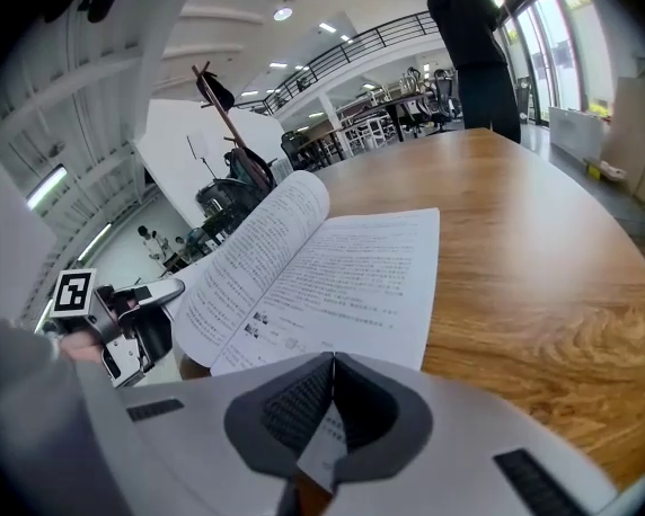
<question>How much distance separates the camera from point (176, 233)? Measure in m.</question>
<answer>Approx. 4.356 m.</answer>
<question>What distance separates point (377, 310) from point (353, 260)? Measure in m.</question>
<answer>Approx. 0.069 m.</answer>
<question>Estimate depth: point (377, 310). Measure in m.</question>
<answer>Approx. 0.125 m.</answer>
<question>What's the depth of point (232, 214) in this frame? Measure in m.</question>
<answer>Approx. 1.574 m.</answer>
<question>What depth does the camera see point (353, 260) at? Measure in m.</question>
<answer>Approx. 0.182 m.</answer>
